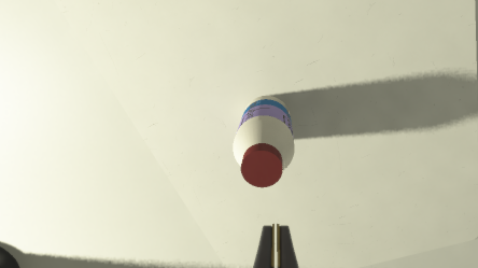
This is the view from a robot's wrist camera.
- sideways offset of the bottle from fingertips: Left 8 millimeters
- the bottle forward offset from the jaw tips along the approach axis: 91 millimeters
